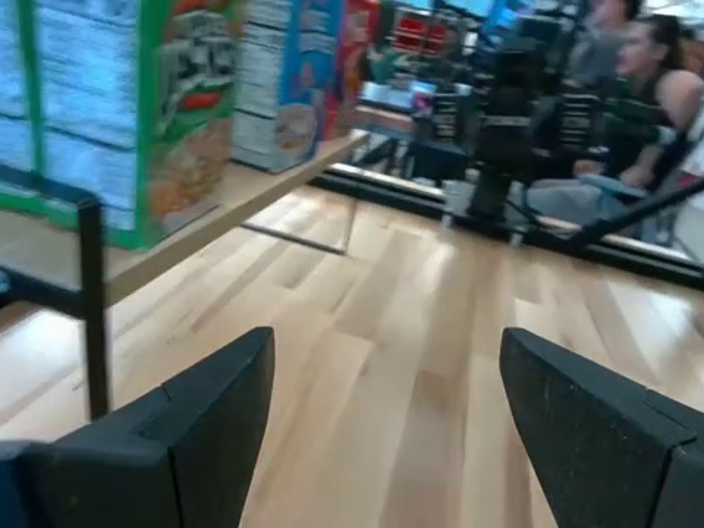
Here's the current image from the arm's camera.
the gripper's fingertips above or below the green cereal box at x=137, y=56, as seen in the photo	below
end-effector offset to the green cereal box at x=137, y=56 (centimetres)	8 to the left, then 7 up, then 7 forward
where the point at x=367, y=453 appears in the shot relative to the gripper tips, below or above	below
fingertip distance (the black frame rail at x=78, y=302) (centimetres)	11
